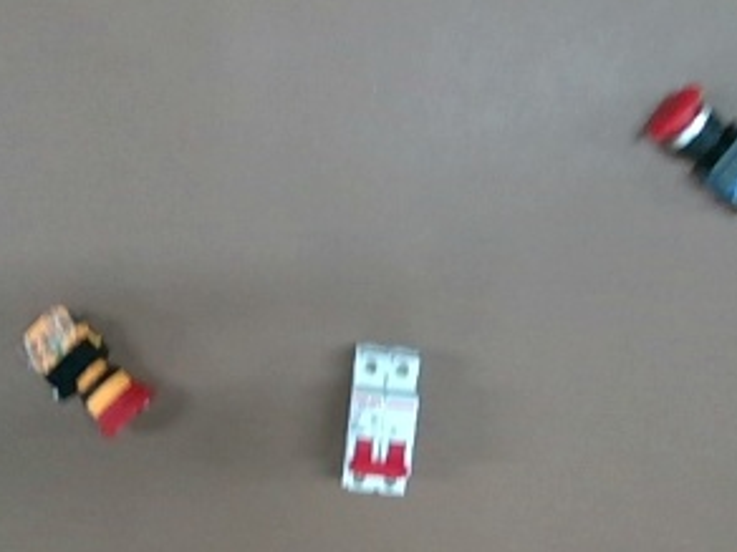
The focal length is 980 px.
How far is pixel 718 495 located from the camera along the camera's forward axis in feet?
1.956

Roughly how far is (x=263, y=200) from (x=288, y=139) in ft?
0.127

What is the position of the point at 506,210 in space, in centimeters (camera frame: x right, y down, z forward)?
(8.1, -3.9, 57.6)

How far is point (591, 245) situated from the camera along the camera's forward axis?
1.898 feet

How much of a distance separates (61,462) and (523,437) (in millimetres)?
279

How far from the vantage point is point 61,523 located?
59.8 centimetres

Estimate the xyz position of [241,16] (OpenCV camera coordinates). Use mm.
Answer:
(-74, -152, 563)

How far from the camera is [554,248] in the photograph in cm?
57.9

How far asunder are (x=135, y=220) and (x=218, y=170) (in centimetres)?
5.8

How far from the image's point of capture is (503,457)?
0.593 meters

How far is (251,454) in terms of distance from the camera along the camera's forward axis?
59.3 centimetres

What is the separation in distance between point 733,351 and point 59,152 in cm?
41.7

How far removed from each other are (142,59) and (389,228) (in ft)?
0.576

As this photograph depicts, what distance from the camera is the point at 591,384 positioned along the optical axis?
58.8 centimetres

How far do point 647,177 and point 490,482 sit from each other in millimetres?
205

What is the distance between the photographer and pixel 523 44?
565 millimetres

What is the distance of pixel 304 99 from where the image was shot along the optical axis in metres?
0.569

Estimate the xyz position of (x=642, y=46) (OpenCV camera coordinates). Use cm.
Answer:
(15.9, -13.4, 56.5)
